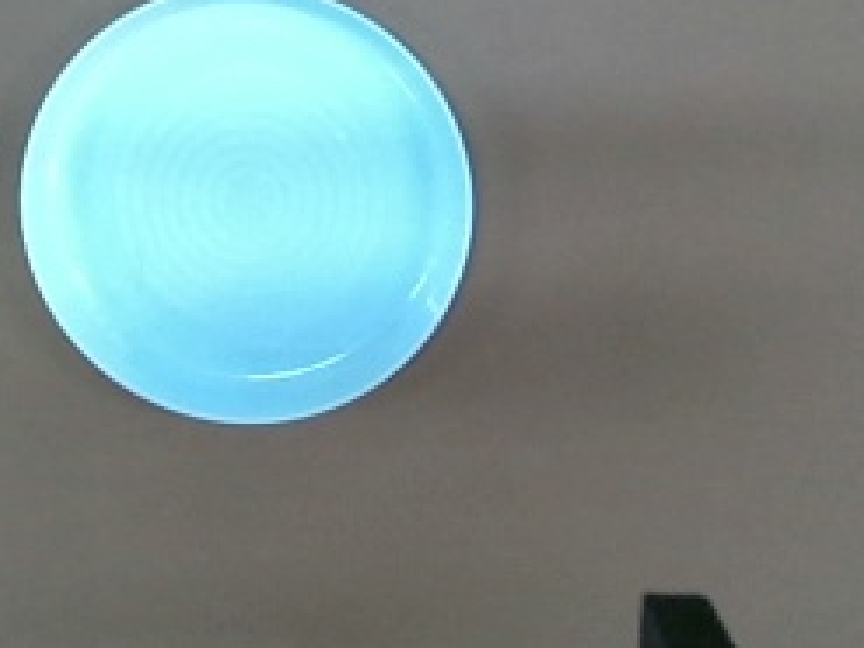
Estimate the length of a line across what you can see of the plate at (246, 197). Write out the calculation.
True size ≈ 18.5 cm
Edges: (22, 203), (470, 203)
Apparent size = 470 - 22 = 448 px
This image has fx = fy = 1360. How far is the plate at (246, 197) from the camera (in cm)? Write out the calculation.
Depth = focal length · true size / apparent size = 1360 · 18.5 / 448 = 56.2 cm
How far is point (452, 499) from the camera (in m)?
0.59
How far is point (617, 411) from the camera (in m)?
0.58
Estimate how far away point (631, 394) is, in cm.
58.2
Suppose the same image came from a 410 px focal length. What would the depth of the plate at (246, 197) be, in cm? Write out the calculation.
Depth = focal length · true size / apparent size = 410 · 18.5 / 448 = 16.9 cm
